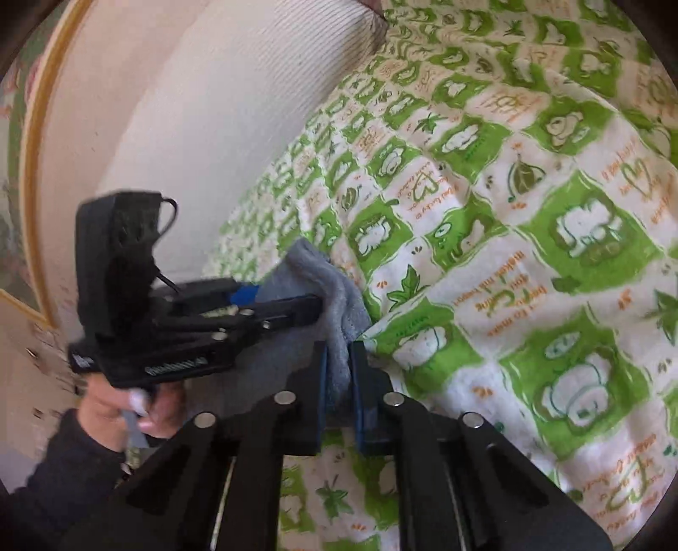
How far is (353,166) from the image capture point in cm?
19.8

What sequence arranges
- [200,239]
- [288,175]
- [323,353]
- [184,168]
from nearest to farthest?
[323,353] < [288,175] < [184,168] < [200,239]

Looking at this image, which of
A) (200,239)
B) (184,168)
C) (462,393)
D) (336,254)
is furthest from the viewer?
(200,239)

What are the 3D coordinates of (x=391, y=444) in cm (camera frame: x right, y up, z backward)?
(1.6, -4.9, -6.5)

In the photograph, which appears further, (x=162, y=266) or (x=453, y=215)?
(x=162, y=266)

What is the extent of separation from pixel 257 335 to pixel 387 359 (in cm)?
8.7

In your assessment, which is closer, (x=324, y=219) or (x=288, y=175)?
(x=324, y=219)

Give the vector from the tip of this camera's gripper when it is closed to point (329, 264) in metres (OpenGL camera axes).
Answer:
(-0.005, 0.047, -0.039)

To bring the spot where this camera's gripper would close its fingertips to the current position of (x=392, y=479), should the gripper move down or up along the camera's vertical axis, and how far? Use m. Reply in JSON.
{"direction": "down", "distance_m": 0.044}

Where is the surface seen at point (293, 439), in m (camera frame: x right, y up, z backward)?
(-0.013, -0.046, -0.065)

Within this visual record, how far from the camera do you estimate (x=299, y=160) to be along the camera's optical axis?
0.294 meters

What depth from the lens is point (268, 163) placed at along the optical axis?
0.431 m

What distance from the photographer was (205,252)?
54.8 cm

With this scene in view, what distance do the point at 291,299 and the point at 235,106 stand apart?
0.392 m

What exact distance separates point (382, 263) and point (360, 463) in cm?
10.1

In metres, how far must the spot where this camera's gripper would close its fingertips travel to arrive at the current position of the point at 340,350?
0.017

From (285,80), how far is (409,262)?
15.70 inches

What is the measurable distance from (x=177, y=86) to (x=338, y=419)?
536 millimetres

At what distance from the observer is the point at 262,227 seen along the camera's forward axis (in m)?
0.305

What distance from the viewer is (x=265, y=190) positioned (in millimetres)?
344

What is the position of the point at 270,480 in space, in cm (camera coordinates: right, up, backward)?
(-1.5, -4.7, -4.6)

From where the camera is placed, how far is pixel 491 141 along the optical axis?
0.331 ft

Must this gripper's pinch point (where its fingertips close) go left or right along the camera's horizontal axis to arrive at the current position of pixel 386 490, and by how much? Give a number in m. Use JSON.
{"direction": "right", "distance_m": 0.020}

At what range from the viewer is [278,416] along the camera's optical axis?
69mm

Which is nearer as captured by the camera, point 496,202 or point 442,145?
point 496,202

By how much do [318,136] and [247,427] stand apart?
31.0 centimetres

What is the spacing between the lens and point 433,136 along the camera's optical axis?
135mm
